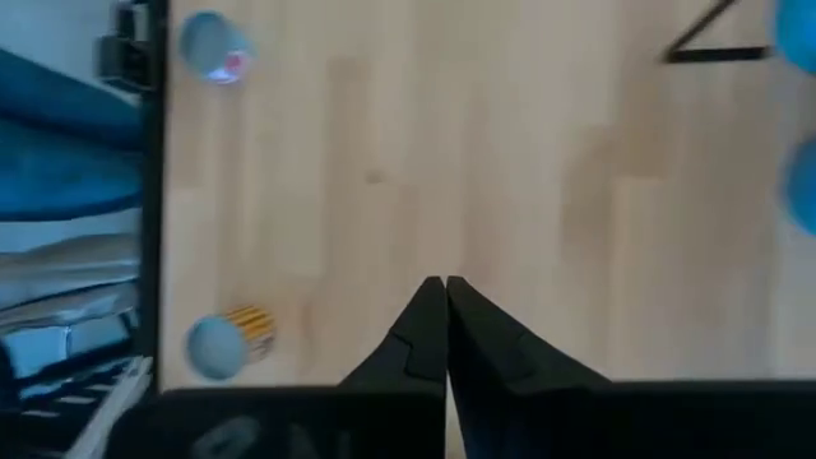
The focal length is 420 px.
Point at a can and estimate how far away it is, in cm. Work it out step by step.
Location: (213, 43)
Edges: (196, 73), (232, 24)
Apparent size = √((232 − 196)² + (73 − 24)²) = 61 px
Actual size ≈ 6.3 cm
Distance = focal length × actual size / apparent size = 420 × 6.3 / 61 = 43.4 cm
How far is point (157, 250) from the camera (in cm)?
46.7
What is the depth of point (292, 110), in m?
0.437
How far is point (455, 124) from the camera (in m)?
0.405
